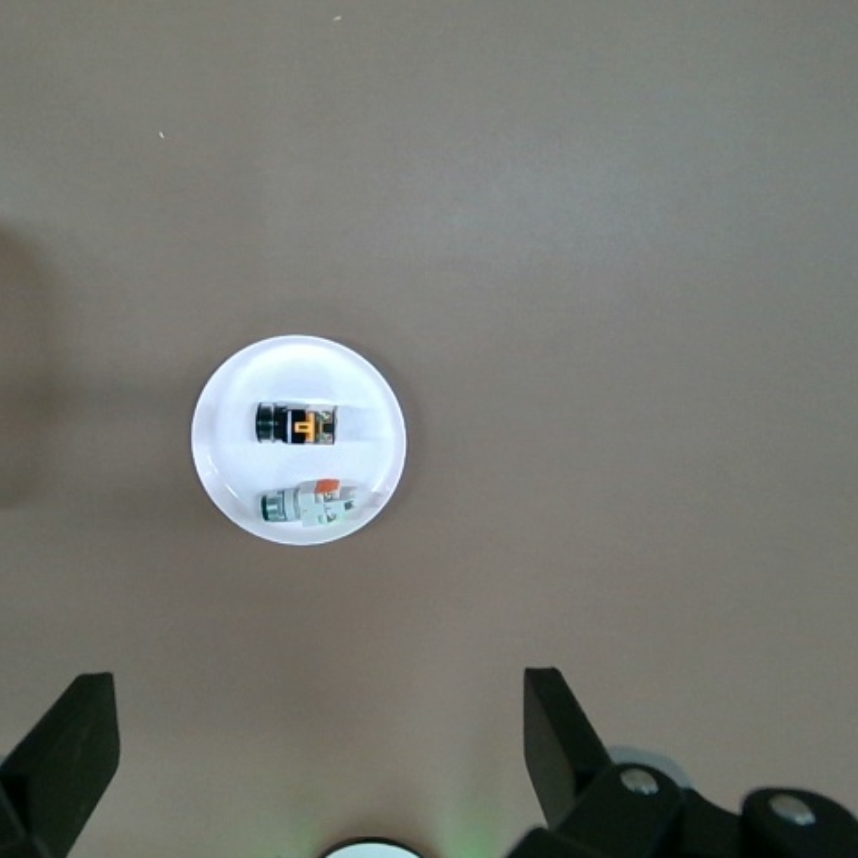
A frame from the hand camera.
In this image, how far are the gripper's fingertips from the plate at (292,370)? Use inches. A rough figure will do.
18
